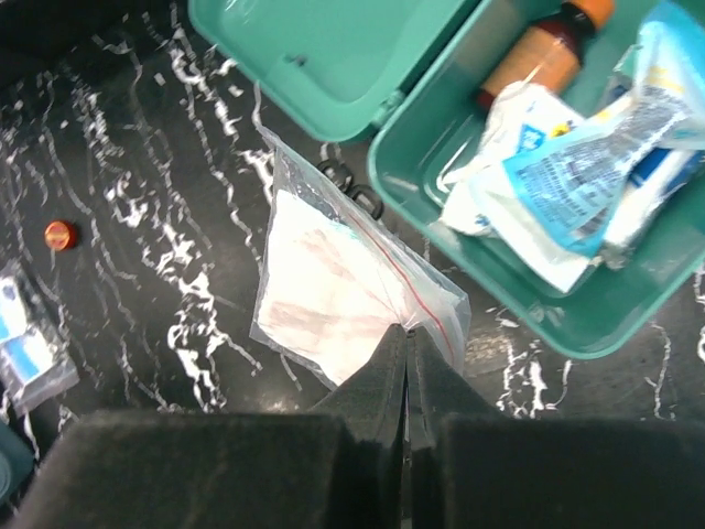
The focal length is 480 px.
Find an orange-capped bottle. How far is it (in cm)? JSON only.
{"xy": [543, 60], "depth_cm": 29.0}
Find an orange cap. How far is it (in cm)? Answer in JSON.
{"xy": [60, 230], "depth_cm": 41.4}
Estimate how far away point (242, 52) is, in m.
0.290
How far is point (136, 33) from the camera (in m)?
0.389
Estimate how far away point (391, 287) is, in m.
0.149
